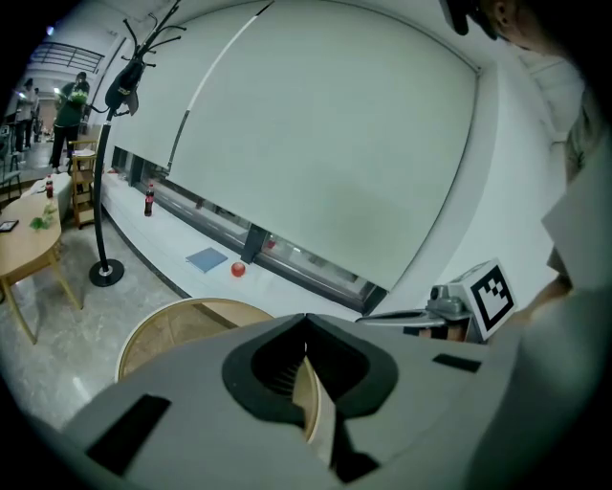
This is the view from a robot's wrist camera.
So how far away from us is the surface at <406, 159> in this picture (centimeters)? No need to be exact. The surface at <406, 159> sits about 59 cm away.
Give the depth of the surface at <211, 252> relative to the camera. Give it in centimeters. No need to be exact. The surface at <211, 252> sits about 82 cm away.
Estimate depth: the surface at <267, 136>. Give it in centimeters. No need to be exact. It's roughly 64 cm from the lens.
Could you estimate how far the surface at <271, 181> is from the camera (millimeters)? The surface at <271, 181> sits about 701 mm away.
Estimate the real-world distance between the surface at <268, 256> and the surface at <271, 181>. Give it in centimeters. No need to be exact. It's about 53 cm.
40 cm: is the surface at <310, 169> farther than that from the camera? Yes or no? yes
